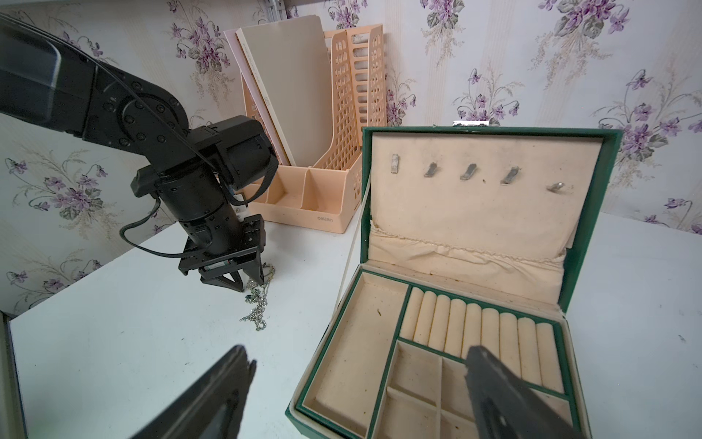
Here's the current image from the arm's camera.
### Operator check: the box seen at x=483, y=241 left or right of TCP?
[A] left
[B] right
[B] right

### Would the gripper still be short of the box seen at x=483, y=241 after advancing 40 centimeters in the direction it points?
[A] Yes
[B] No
[B] No

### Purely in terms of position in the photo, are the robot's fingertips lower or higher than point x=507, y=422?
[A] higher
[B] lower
[A] higher

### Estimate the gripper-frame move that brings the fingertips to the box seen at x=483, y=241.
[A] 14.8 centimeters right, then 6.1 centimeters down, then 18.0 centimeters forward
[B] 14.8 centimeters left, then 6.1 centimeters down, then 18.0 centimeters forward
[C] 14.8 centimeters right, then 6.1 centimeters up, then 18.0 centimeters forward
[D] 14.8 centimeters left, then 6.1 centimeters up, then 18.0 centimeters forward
[A] 14.8 centimeters right, then 6.1 centimeters down, then 18.0 centimeters forward

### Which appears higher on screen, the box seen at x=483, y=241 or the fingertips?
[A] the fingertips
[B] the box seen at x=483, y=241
[B] the box seen at x=483, y=241

